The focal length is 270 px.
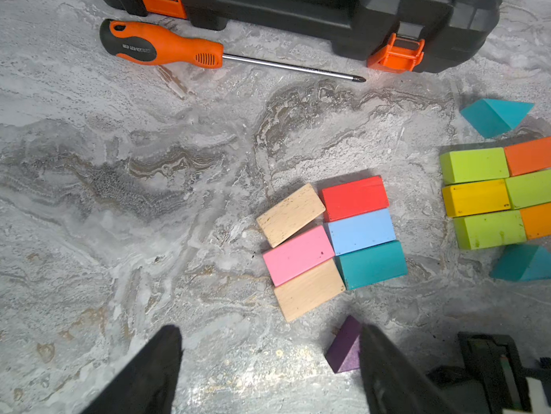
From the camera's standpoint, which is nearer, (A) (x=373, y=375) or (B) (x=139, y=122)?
(A) (x=373, y=375)

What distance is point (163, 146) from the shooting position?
0.25 m

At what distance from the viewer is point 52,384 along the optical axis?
22.5 cm

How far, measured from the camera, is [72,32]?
0.25m

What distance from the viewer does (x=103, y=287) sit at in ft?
0.77

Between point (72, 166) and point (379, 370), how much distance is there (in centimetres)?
28.1

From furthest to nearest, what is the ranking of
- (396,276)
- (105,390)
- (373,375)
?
(396,276)
(373,375)
(105,390)

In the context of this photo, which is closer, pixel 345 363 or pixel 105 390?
pixel 105 390

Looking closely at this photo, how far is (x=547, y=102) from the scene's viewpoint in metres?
0.30

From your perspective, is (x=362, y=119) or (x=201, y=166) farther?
(x=362, y=119)

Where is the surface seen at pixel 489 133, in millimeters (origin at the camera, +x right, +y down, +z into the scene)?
(224, -73, 278)

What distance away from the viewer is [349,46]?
25.2cm

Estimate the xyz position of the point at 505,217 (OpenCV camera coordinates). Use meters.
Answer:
(0.223, 0.009, 0.264)

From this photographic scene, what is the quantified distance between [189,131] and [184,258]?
0.11 metres

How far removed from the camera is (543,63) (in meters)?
0.30

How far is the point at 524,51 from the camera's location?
11.92 inches

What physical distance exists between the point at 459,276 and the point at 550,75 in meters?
0.25

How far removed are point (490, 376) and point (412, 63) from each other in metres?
0.25

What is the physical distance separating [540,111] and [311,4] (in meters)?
0.28

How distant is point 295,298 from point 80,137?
240mm

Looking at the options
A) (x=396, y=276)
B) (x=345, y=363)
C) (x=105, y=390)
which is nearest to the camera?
(x=105, y=390)

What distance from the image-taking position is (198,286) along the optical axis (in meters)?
0.24

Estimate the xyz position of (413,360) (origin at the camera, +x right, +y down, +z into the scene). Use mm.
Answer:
(127, 132, 256)
